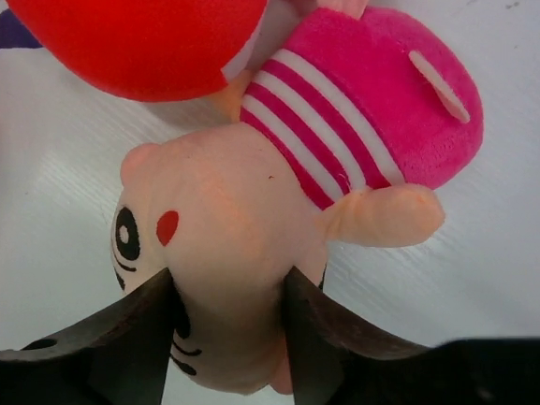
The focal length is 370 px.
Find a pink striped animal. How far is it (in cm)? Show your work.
Location: (359, 117)
Endpoints: (183, 298), (431, 33)
Apparent size = √((431 - 183)² + (298 - 33)²) = 363 px
Physical size ≈ 13.3 cm
Depth = focal length · physical size / apparent size = 370 · 13.3 / 363 = 13.6 cm
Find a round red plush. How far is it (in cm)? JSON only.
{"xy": [143, 50], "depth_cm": 12.5}
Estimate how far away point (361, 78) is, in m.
0.133
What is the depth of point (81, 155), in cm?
21.5
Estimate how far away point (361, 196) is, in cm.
13.4
